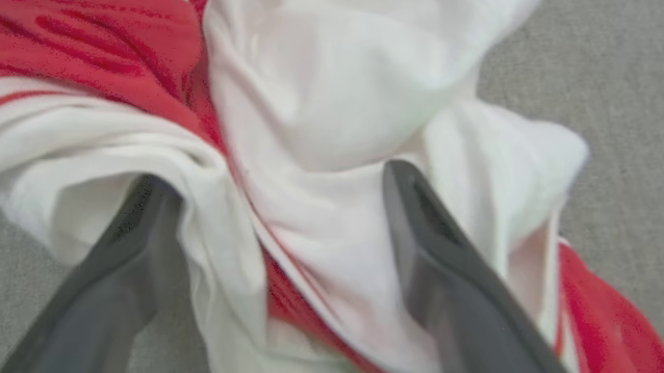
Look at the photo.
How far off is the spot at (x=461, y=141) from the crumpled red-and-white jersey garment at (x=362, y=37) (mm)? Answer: Roughly 29 millimetres.
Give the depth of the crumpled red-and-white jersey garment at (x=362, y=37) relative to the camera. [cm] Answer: Around 10.4 centimetres.
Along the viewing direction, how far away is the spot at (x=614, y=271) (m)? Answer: Its depth is about 0.169 metres.
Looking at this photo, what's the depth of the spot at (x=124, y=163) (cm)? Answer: Around 9.2 centimetres.
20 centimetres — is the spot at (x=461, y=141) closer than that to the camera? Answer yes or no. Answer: yes
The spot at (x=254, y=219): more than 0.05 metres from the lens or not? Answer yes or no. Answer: yes
